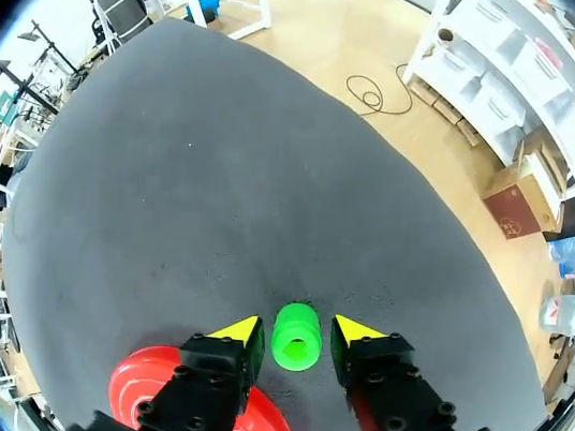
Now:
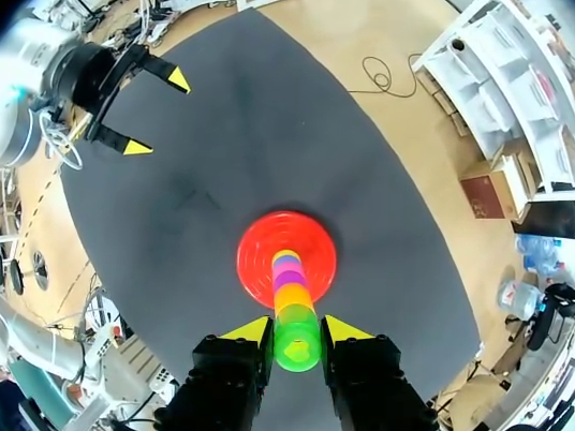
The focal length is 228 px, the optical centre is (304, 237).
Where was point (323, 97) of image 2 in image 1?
[232, 84]
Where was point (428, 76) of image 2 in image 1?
[422, 85]
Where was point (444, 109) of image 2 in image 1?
[448, 119]
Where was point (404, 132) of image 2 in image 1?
[410, 154]
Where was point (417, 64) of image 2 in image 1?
[407, 74]
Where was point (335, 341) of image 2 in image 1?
on the gripper
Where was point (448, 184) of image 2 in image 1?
[473, 205]
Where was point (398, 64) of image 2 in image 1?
[386, 79]
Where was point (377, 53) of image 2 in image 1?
[360, 70]
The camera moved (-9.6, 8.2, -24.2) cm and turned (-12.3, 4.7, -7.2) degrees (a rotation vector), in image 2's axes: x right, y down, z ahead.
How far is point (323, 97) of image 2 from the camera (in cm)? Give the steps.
Match in image 1: (232, 84)
Lens distortion: too large to triangulate
Estimated depth ≈ 37.3 cm
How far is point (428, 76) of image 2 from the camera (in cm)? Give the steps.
Match in image 1: (422, 85)
Lens distortion: too large to triangulate
Estimated depth ≈ 109.4 cm
